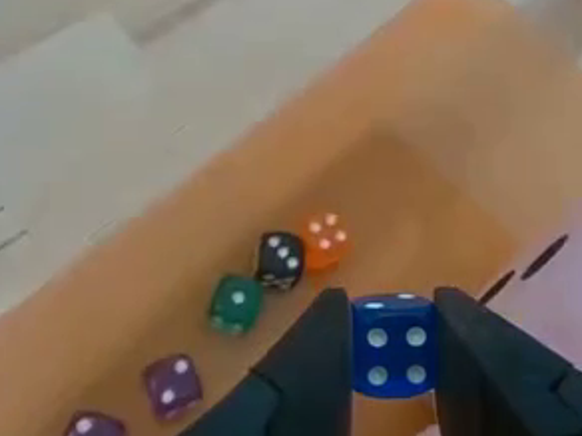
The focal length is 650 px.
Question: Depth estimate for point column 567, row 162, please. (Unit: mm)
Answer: Estimated at 254 millimetres.

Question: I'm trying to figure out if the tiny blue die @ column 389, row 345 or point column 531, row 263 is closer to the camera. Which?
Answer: The tiny blue die @ column 389, row 345 is nearer.

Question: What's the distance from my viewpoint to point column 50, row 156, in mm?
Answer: Close to 209 millimetres.

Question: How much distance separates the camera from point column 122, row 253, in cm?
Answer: Roughly 20 centimetres.

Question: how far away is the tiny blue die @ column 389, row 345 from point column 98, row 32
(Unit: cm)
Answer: I get 18 centimetres.

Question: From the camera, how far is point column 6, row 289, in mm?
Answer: 189 millimetres or so.

